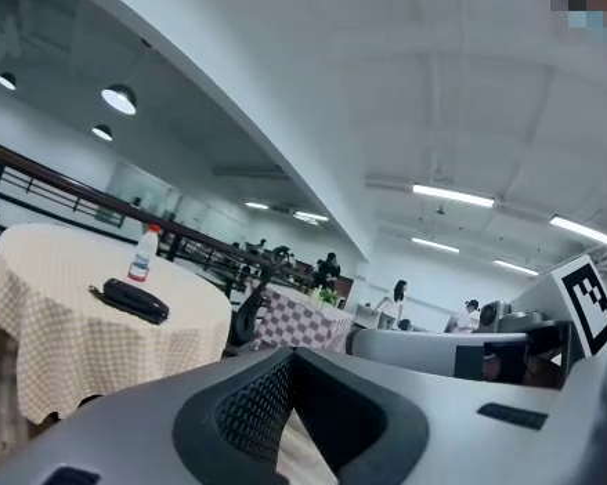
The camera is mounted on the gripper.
What is the depth value of the spot at pixel 132,125? [m] Digits only. 4.20
How far away does the spot at pixel 165,358 sit from the point where this was shot? [m] Digits only. 0.46
Of the two, the spot at pixel 306,170 and the spot at pixel 231,86, which is closest to the camera? spot at pixel 231,86
